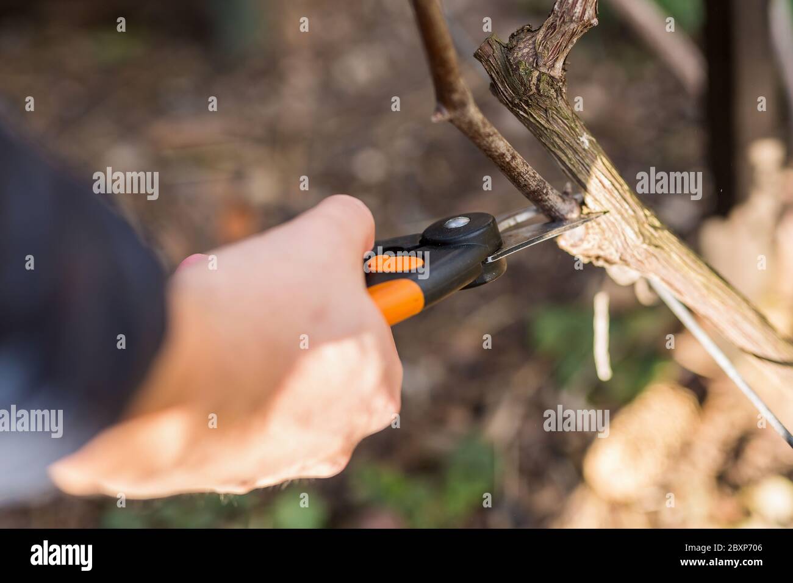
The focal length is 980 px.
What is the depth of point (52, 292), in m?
0.26
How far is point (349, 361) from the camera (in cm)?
29.7
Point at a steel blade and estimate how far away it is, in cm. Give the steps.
Location: (537, 235)
Edge pixels: (483, 261), (603, 213)
Apparent size = √((603 - 483)² + (261 - 213)²) = 129 px
Physical size ≈ 4.6 cm
Distance from the camera = focal length × physical size / apparent size = 980 × 4.6 / 129 = 34.9 cm
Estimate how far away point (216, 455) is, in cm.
28.8
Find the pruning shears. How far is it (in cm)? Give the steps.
Location: (451, 256)
Edge pixels: (368, 287), (603, 213)
Apparent size = √((603 - 368)² + (287 - 213)²) = 246 px
Physical size ≈ 8.5 cm
Distance from the camera = focal length × physical size / apparent size = 980 × 8.5 / 246 = 33.9 cm
